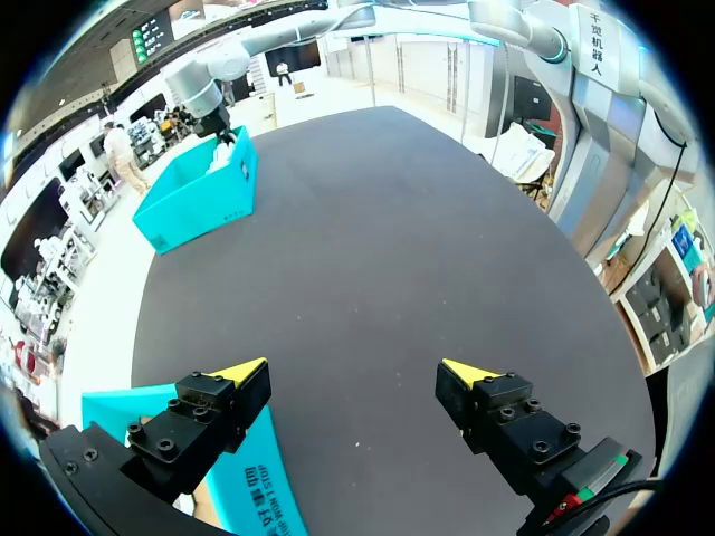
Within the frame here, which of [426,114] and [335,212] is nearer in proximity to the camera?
[335,212]

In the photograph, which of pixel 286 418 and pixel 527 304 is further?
pixel 527 304

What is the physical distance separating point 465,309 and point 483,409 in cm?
27.5

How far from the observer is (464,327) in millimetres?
297

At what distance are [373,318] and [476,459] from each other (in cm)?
24.1

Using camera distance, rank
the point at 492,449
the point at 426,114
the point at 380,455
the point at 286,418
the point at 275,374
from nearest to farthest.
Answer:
1. the point at 492,449
2. the point at 380,455
3. the point at 286,418
4. the point at 275,374
5. the point at 426,114

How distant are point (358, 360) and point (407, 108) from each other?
161.56 inches

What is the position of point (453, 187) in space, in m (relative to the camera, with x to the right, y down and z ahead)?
(0.223, -0.198, 0.483)

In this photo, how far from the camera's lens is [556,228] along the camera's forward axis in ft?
1.260

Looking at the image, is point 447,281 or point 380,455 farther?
point 447,281

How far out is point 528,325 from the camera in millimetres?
280

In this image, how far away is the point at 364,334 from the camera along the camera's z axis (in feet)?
1.017

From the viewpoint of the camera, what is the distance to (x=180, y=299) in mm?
378

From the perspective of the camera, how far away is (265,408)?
249mm

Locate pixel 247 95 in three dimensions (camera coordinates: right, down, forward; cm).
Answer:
(-320.0, -527.9, 497.0)

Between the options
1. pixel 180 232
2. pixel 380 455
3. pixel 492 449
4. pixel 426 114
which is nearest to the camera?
pixel 492 449

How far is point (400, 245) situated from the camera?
0.395 meters

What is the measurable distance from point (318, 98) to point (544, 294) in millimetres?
5505

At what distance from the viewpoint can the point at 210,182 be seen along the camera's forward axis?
397 millimetres

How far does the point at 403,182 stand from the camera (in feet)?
1.654

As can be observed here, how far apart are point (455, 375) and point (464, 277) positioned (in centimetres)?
28.7

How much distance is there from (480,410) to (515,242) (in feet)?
1.371

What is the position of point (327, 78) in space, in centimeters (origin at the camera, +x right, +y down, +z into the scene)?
(-82.7, -583.6, 526.2)
